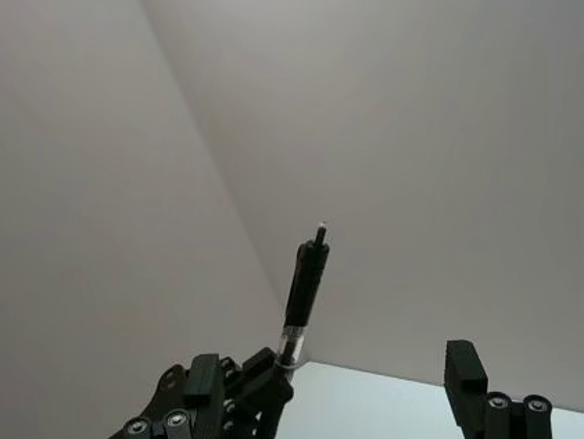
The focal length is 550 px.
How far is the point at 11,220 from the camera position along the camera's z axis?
88.4 cm

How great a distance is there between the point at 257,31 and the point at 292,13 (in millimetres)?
96

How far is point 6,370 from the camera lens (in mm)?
864

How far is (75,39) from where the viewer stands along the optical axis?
96.4 cm

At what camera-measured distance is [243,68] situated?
0.851 meters

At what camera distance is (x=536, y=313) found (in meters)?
0.587

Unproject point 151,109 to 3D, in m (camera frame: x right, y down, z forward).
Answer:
(-0.261, -0.207, 1.031)

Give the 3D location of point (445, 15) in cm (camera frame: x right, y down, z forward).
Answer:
(14.8, -19.5, 51.0)

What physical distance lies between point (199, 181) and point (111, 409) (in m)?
0.432

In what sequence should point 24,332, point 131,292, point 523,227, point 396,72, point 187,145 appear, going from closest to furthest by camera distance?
1. point 523,227
2. point 396,72
3. point 24,332
4. point 131,292
5. point 187,145

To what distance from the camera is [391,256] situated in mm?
752

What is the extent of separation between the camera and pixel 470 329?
0.686 m

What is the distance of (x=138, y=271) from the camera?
3.243 ft

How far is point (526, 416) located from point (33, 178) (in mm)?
912

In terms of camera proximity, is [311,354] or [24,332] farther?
[311,354]

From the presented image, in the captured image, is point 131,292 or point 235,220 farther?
point 235,220

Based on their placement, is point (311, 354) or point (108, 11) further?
point (311, 354)

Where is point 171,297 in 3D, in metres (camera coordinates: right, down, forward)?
(-0.220, 0.143, 1.019)

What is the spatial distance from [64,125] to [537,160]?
76.4cm

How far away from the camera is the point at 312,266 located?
0.839ft

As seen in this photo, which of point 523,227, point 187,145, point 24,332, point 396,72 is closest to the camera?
point 523,227

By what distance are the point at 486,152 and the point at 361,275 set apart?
0.343 meters

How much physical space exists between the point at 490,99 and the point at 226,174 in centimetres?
63.5
